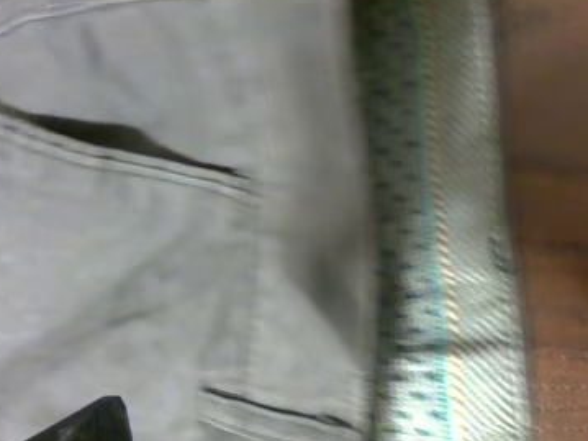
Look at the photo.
Prompt: Find which of the spot at pixel (x=66, y=364) and the spot at pixel (x=451, y=248) lies farther from the camera.
Response: The spot at pixel (x=66, y=364) is more distant.

Prompt: How far does the spot at pixel (x=297, y=10) sit from the spot at pixel (x=67, y=86)?
Response: That's roughly 104 millimetres.

Prompt: Camera distance of the spot at pixel (x=297, y=10)?
Response: Depth: 178 millimetres.

